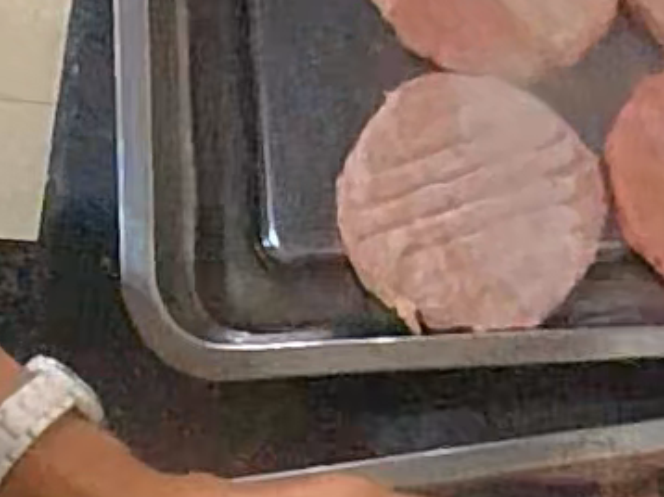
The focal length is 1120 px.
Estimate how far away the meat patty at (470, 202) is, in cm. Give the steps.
Edge pixels: (335, 202), (607, 202)
Physical span ≈ 11.5 cm
Span in pixels = 607 - 335 = 272 px
Distance = focal length * physical span / span in pixels = 1120 * 11.5 / 272 = 47.4 cm
